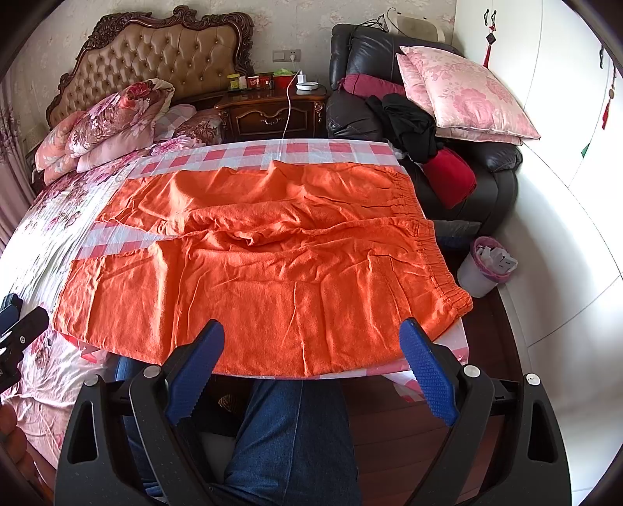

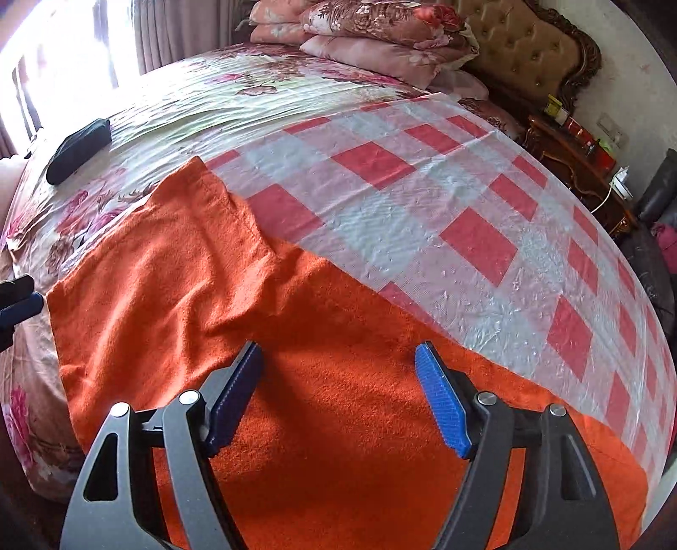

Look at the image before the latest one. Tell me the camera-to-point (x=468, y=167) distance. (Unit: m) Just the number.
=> 0.679
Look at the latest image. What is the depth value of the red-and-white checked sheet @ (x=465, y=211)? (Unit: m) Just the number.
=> 0.194
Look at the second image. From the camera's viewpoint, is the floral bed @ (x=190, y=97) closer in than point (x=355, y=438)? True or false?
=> false
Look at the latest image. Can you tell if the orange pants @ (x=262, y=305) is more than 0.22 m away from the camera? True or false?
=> false
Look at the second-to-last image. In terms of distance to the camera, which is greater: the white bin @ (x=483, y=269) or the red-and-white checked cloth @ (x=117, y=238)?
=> white bin
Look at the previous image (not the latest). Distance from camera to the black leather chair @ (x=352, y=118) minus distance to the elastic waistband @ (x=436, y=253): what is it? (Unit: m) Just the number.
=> 0.400
